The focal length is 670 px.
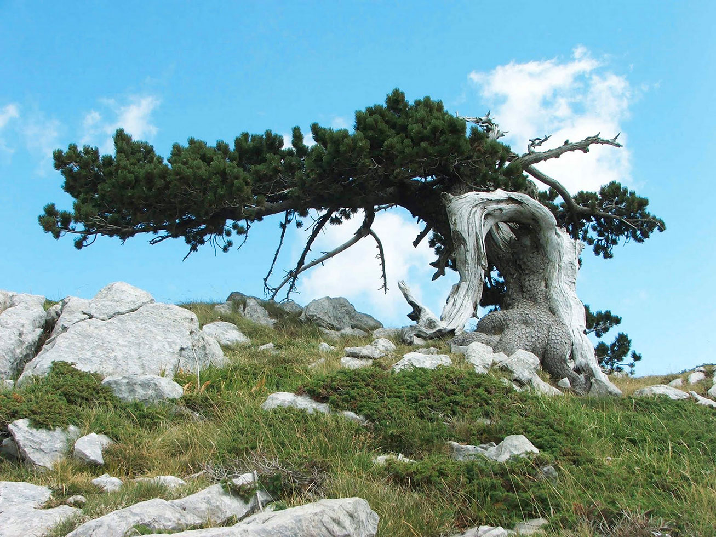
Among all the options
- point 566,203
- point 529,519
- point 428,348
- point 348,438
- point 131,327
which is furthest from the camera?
point 566,203

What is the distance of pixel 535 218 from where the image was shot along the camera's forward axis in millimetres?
14812

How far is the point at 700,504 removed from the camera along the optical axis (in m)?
5.21

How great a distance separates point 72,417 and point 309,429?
274cm

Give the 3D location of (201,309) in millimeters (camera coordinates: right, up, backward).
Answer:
(-3464, -906, -14820)

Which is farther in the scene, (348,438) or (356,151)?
(356,151)

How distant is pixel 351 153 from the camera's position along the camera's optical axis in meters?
13.5

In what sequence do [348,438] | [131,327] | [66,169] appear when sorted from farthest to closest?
[66,169], [131,327], [348,438]

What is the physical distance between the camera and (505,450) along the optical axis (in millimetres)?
6273

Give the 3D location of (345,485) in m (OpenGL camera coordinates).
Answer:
(-0.11, -1.81, -5.58)

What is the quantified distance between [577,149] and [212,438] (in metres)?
14.0

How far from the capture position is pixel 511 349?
12742mm

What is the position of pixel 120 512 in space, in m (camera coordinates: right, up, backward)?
(-1.75, -1.79, -4.91)

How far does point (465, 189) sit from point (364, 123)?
9.22ft

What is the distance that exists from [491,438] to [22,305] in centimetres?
838

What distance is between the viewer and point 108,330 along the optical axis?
10156 millimetres

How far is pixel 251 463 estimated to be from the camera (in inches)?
235

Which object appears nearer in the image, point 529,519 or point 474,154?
point 529,519

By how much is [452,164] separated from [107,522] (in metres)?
11.2

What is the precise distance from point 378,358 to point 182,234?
630cm

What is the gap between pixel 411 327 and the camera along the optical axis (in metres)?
13.7

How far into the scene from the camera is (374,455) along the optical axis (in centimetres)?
652
